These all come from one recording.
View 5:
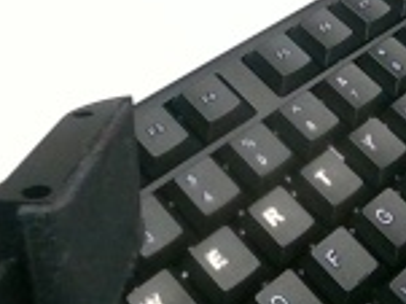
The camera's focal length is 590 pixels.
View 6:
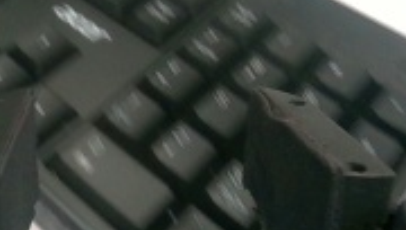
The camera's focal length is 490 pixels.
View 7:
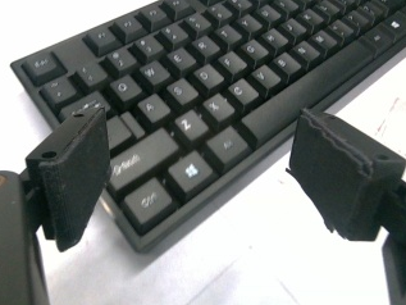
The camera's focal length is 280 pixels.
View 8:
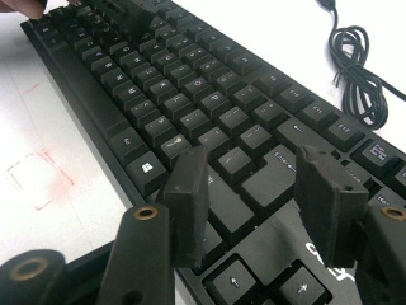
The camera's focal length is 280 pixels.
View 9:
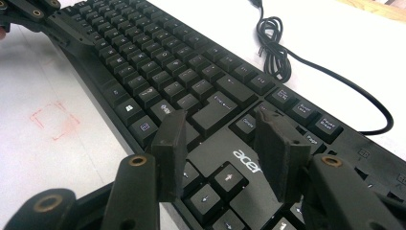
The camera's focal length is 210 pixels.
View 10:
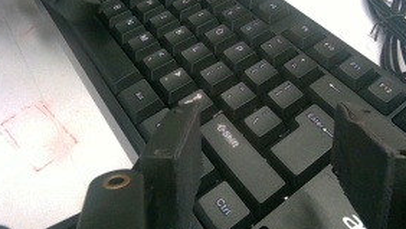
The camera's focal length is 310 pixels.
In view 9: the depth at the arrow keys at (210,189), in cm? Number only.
12.4
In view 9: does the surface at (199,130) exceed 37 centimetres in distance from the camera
no
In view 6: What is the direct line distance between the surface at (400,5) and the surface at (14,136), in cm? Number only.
20.4
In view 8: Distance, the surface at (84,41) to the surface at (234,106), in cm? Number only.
14.5
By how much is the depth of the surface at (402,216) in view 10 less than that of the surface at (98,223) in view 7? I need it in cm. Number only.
6.2
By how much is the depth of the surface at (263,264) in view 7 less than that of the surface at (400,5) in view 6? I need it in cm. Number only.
10.4
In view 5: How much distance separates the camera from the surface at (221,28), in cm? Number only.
21.9
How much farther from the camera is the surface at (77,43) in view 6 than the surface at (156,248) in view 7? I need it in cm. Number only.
3.5
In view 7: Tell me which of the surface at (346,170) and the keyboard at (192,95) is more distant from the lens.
keyboard at (192,95)
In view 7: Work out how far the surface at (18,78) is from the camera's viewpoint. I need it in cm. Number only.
14.3
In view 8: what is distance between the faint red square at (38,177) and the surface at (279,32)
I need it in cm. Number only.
22.8
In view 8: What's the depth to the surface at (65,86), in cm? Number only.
20.8
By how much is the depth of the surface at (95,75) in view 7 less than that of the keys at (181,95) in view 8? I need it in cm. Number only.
3.2
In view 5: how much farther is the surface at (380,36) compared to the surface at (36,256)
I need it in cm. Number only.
11.1
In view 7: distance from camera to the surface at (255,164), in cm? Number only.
14.4
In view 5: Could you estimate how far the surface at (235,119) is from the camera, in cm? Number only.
17.1
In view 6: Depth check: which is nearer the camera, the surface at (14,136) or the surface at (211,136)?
surface at (14,136)
